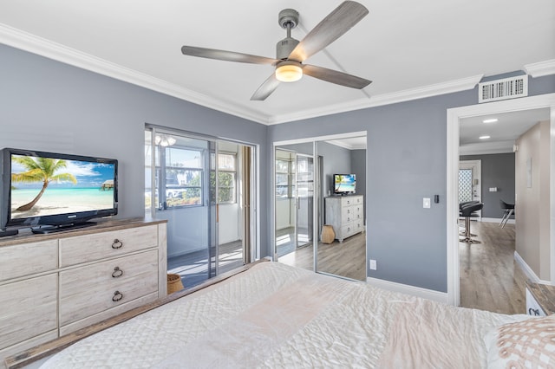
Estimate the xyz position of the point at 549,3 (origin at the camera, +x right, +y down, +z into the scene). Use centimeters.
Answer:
(175, -116, 158)

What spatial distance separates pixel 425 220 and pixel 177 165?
10.6 ft

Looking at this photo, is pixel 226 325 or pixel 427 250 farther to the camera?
pixel 427 250

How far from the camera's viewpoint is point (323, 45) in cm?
140

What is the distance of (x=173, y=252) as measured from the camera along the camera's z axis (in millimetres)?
3348

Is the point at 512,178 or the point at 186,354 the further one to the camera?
the point at 512,178

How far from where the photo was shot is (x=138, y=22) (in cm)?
177

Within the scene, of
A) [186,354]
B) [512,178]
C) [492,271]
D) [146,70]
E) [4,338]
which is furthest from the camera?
[512,178]

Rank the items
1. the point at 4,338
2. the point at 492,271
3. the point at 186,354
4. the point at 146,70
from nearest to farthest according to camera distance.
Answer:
the point at 186,354 < the point at 4,338 < the point at 146,70 < the point at 492,271

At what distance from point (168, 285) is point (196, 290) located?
133 centimetres

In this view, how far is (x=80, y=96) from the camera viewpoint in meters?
2.25

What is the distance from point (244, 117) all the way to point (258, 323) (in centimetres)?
328

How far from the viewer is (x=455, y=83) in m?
2.73

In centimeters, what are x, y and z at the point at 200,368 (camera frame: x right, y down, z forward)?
(-28, 68, 91)

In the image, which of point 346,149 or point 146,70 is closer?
point 146,70

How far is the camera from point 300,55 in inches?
59.1

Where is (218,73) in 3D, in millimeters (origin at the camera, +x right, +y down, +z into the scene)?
(-616, -1172, 2582)

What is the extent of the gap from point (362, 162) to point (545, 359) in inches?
120

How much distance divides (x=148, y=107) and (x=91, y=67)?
593mm

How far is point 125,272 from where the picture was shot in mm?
2078

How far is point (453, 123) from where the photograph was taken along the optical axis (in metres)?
2.81

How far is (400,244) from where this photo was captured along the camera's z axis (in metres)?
3.13

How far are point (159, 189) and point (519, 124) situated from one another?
575 centimetres
